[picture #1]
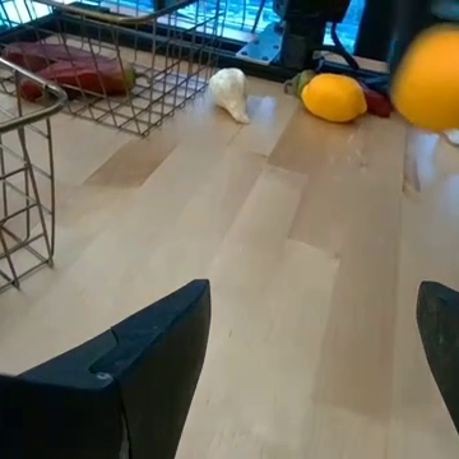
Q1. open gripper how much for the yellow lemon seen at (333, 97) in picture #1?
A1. about 0.079 m

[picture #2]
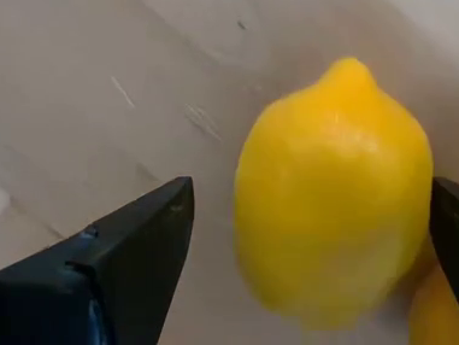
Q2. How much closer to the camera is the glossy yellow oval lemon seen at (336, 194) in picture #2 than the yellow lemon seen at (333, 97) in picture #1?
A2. 0.414 m

